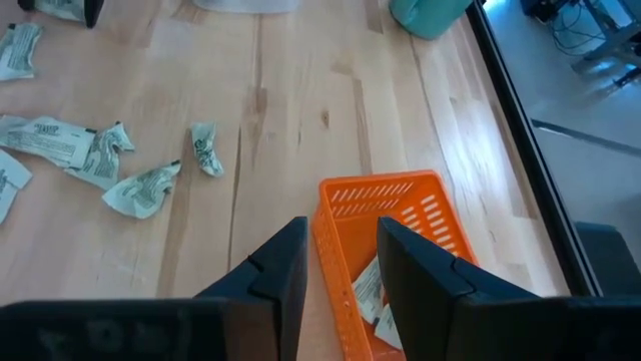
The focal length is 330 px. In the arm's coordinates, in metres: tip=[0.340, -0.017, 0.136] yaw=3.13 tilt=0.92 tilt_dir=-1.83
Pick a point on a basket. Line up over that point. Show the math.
Basket: at (404, 196)
Where the gripper would land: (268, 304)
Error right in the picture ≈ 0.107 m
Error up in the picture ≈ 0.090 m
Picture right, in the arm's axes = (cos(yaw), sin(yaw)) = (cos(3.13), sin(3.13)) = (-1.000, 0.012)
Picture up, in the arm's axes = (-sin(yaw), cos(yaw)) = (-0.012, -1.000)
Move = error right * picture right + error up * picture up = 0.107 * (-1.000, 0.012) + 0.090 * (-0.012, -1.000) = (-0.108, -0.089) m
Target = tip + move = (0.340, -0.017) + (-0.108, -0.089) = (0.232, -0.106) m
Distance to move = sqrt((-0.108)^2 + (-0.089)^2) = 0.140 m
Already lined up (within 0.02 m)? 0.140 >= 0.02, so no
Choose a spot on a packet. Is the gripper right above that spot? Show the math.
Packet: at (134, 197)
Where the gripper would land: (268, 304)
Error right in the picture ≈ -0.101 m
Error up in the picture ≈ 0.063 m
Picture right, in the arm's axes = (cos(yaw), sin(yaw)) = (cos(3.13), sin(3.13)) = (-1.000, 0.012)
Picture up, in the arm's axes = (-sin(yaw), cos(yaw)) = (-0.012, -1.000)
Move = error right * picture right + error up * picture up = -0.101 * (-1.000, 0.012) + 0.063 * (-0.012, -1.000) = (0.100, -0.064) m
Target = tip + move = (0.340, -0.017) + (0.100, -0.064) = (0.440, -0.081) m
Distance to move = sqrt(0.100^2 + (-0.064)^2) = 0.119 m
Lined up (within 0.02 m)? 0.119 >= 0.02, so no
